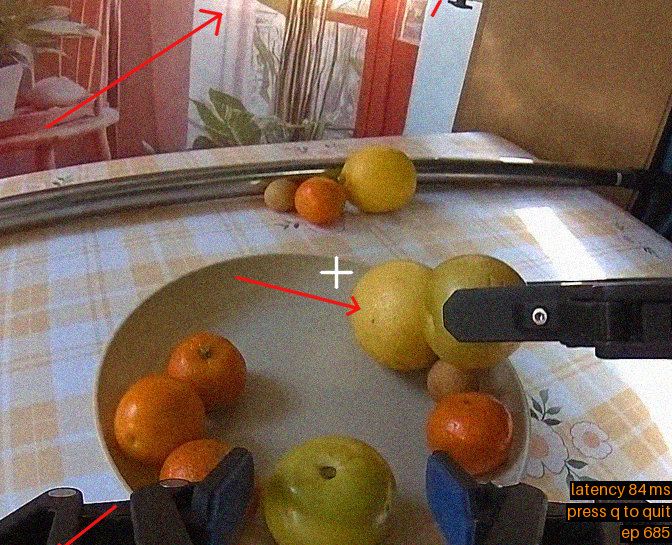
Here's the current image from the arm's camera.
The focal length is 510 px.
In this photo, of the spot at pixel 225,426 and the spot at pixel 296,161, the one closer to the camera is the spot at pixel 225,426.
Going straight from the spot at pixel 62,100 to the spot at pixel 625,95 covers 83.1 cm.
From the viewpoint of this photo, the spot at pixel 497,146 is 66.6 cm away.
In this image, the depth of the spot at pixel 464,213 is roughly 44.9 cm.
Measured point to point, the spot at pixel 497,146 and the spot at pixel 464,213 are 27.1 cm apart.
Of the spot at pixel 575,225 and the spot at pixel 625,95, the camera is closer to the spot at pixel 575,225.
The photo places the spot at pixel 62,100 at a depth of 65.5 cm.
